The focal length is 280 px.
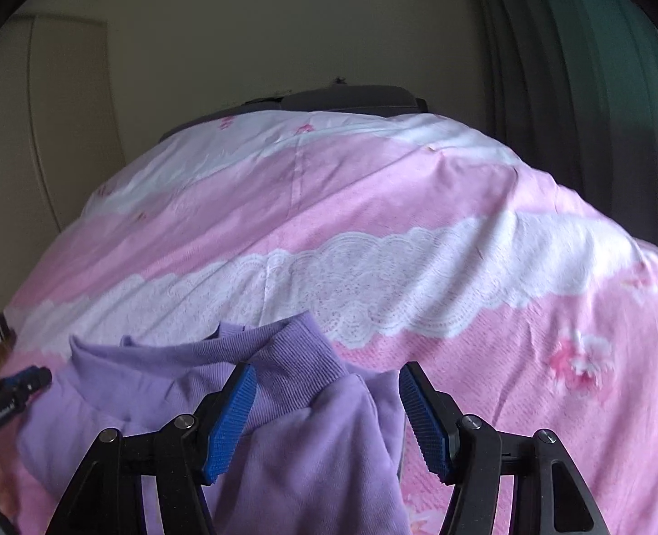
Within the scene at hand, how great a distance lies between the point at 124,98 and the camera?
1.517m

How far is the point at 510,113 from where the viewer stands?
1421 millimetres

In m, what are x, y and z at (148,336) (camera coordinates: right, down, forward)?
(-0.195, 0.071, 0.250)

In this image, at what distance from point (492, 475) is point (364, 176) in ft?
1.212

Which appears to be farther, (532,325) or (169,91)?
(169,91)

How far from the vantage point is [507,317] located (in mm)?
193

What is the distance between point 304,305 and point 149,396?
0.161 metres

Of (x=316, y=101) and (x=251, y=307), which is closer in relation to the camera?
(x=251, y=307)

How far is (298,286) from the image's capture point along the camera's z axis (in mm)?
263

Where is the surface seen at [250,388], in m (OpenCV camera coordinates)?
(-0.033, 0.050, 0.105)

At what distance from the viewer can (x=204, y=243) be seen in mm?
350

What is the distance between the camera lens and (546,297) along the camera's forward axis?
19.5cm

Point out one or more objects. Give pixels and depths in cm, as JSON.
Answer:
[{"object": "purple sweatshirt", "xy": [305, 437], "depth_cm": 13.3}, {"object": "pink bedspread", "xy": [414, 214], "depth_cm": 31.2}]

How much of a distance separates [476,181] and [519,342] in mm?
277

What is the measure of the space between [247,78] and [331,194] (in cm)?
192.1

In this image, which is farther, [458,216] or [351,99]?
[351,99]

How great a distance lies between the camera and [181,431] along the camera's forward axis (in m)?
0.064

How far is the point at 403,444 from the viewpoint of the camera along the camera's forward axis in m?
0.142
